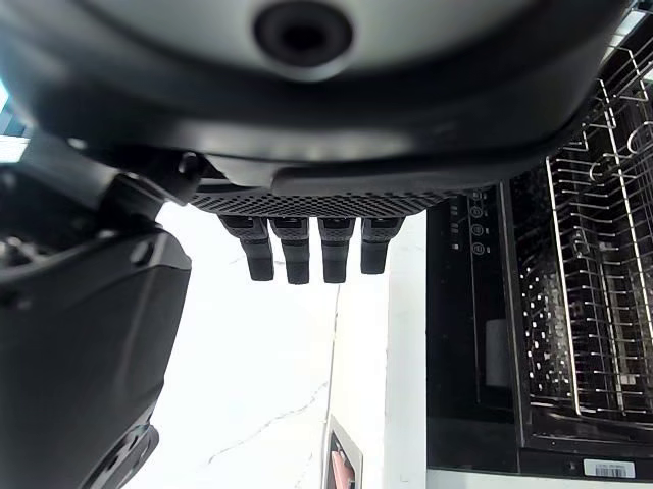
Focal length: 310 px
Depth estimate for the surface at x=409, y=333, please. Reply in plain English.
From the lens, the surface at x=409, y=333 is about 11.1 inches away.

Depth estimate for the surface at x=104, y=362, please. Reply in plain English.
From the lens, the surface at x=104, y=362 is about 2.5 inches away.

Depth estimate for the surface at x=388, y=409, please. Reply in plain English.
From the lens, the surface at x=388, y=409 is about 10.3 inches away.

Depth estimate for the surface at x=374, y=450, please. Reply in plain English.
From the lens, the surface at x=374, y=450 is about 10.3 inches away.

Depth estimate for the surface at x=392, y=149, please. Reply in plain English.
From the lens, the surface at x=392, y=149 is about 2.2 inches away.

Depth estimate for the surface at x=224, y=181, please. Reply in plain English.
From the lens, the surface at x=224, y=181 is about 3.4 inches away.

